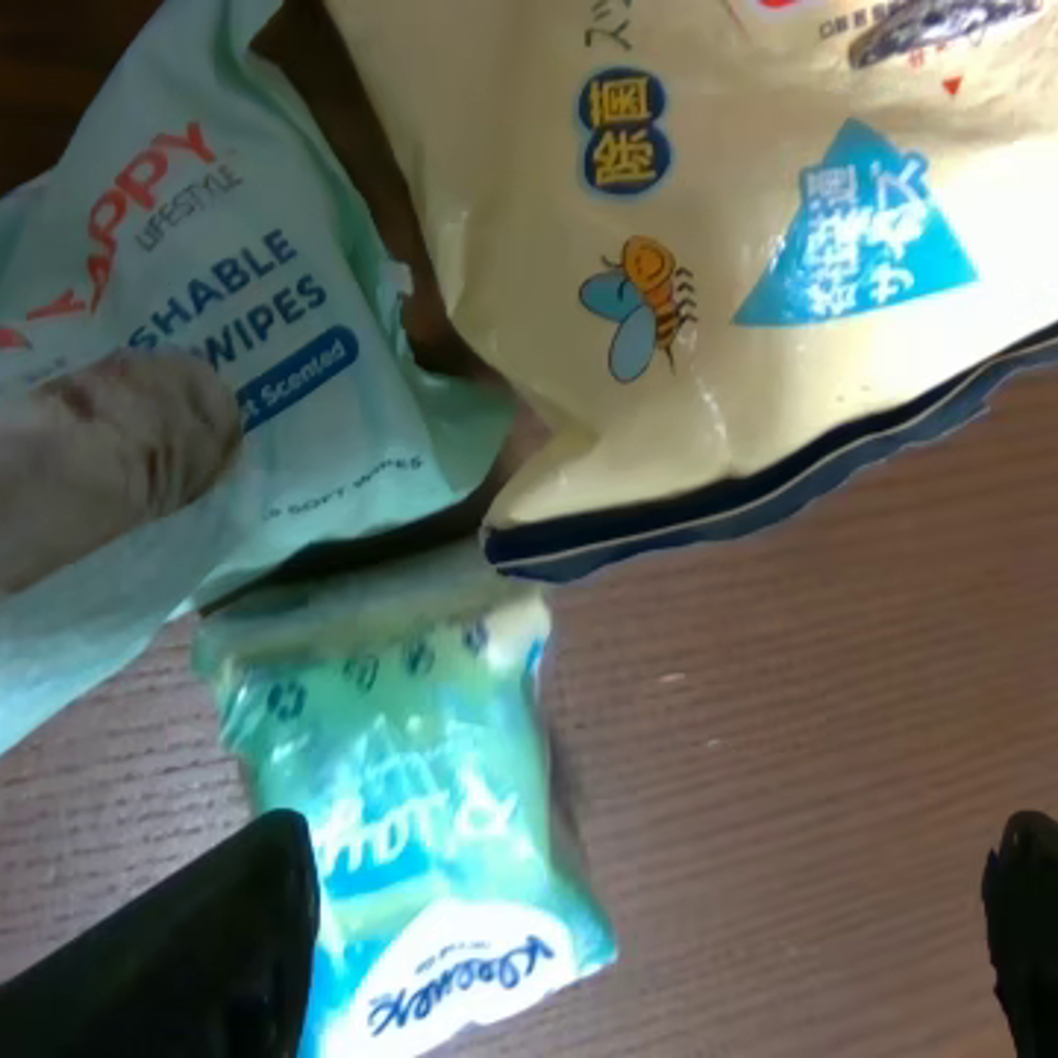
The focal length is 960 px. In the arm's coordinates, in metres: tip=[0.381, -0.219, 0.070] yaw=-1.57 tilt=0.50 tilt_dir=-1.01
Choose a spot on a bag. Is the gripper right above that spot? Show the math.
Bag: at (797, 210)
Where the gripper would land: (508, 716)
Gap right in the image: about 0.031 m
Gap up in the image: about 0.067 m
Image right, in the arm's axes = (cos(yaw), sin(yaw)) = (cos(-1.57), sin(-1.57)) = (0.001, -1.000)
Image up, in the arm's axes = (-sin(yaw), cos(yaw)) = (1.000, 0.001)
Move = gap right * image right + gap up * image up = 0.031 * (0.001, -1.000) + 0.067 * (1.000, 0.001) = (0.067, -0.031) m
New position = tip + move = (0.381, -0.219) + (0.067, -0.031) = (0.448, -0.250) m
Distance to move = sqrt(0.067^2 + (-0.031)^2) = 0.074 m
Lined up (within 0.02 m)? 0.074 >= 0.02, so no
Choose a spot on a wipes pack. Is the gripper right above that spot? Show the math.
Wipes pack: at (54, 412)
Where the gripper would land: (508, 716)
Gap right in the image: about -0.050 m
Gap up in the image: about 0.043 m
Image right, in the arm's axes = (cos(yaw), sin(yaw)) = (cos(-1.57), sin(-1.57)) = (0.001, -1.000)
Image up, in the arm's axes = (-sin(yaw), cos(yaw)) = (1.000, 0.001)
Move = gap right * image right + gap up * image up = -0.050 * (0.001, -1.000) + 0.043 * (1.000, 0.001) = (0.043, 0.050) m
New position = tip + move = (0.381, -0.219) + (0.043, 0.050) = (0.424, -0.169) m
Distance to move = sqrt(0.043^2 + 0.050^2) = 0.066 m
Lined up (within 0.02 m)? 0.066 >= 0.02, so no
